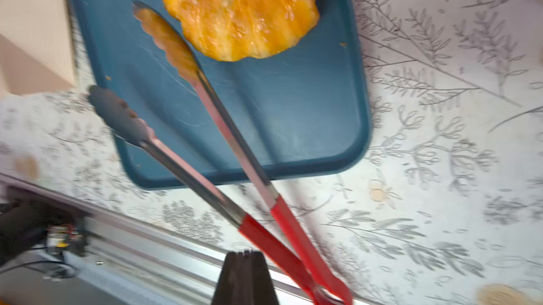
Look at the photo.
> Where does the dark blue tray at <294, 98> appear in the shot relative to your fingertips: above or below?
Above
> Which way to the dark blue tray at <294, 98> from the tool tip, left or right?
Right
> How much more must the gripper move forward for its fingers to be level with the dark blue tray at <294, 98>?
Approximately 142 mm
